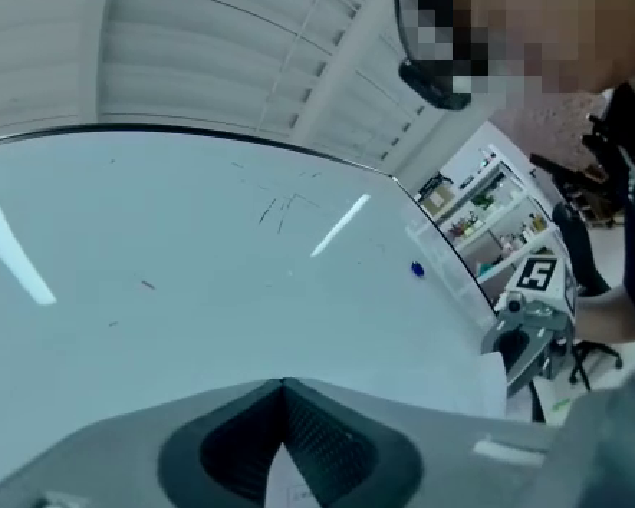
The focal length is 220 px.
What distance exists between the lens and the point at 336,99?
1.570 m

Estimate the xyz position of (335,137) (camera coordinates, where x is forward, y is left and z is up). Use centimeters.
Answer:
(207.0, -19.8, 116.2)

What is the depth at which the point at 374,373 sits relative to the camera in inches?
7.20

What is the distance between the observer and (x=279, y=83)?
1373 millimetres

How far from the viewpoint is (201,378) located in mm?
114

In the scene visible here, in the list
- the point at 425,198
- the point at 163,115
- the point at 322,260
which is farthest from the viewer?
the point at 425,198

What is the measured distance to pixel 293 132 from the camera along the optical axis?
1783 millimetres

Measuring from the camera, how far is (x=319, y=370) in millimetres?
155

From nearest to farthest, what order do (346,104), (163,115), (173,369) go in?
1. (173,369)
2. (163,115)
3. (346,104)

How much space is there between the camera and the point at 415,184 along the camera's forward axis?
2.845m

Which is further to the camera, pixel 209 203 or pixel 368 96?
pixel 368 96

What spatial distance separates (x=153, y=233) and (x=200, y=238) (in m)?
0.043

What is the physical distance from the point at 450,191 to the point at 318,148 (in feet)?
4.904

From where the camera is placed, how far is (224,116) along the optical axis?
4.511 ft

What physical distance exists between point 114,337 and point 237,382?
0.093 meters

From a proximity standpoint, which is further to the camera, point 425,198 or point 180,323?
point 425,198

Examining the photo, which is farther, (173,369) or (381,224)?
(381,224)

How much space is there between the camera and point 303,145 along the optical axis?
182.6cm

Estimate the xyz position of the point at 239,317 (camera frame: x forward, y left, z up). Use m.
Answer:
(0.148, 0.057, -0.047)

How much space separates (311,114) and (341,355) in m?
1.904

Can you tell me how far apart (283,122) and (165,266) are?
6.237 feet

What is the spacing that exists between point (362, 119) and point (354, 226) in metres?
2.163

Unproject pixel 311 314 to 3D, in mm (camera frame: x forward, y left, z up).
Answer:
(188, 5, -54)
